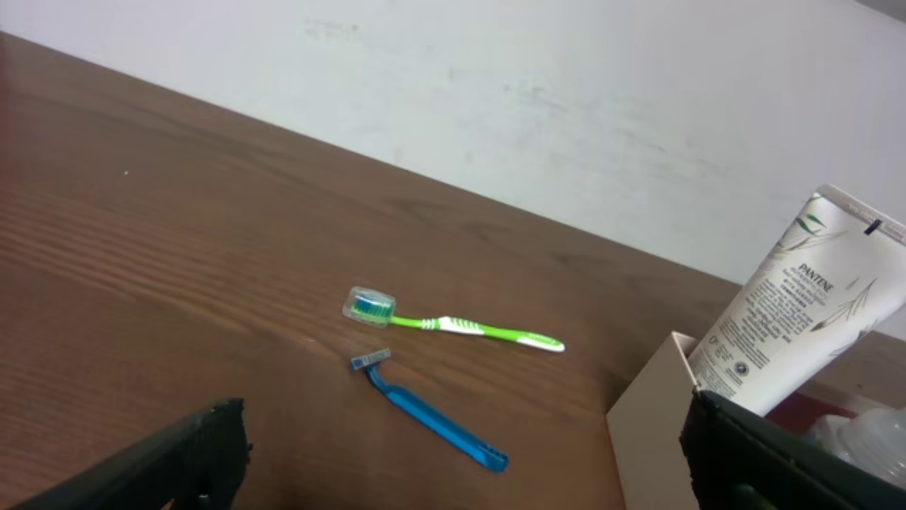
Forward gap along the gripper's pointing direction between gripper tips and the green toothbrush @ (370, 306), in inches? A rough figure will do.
9 inches
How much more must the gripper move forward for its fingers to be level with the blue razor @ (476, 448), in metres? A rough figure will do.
0.13 metres
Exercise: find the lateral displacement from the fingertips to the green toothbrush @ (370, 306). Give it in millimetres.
Left by 64 millimetres
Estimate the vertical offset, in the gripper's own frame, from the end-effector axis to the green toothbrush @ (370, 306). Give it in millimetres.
Down by 111 millimetres
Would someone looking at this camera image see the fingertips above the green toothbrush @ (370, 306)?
No
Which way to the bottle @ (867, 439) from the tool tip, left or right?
Right
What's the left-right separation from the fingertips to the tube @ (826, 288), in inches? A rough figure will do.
Right by 7 inches
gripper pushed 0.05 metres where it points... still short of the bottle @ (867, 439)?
Yes
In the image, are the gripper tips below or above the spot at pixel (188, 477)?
Above
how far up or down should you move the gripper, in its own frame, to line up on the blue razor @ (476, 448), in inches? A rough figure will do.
Down by 6 inches
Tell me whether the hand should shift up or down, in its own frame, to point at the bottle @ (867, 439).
Down
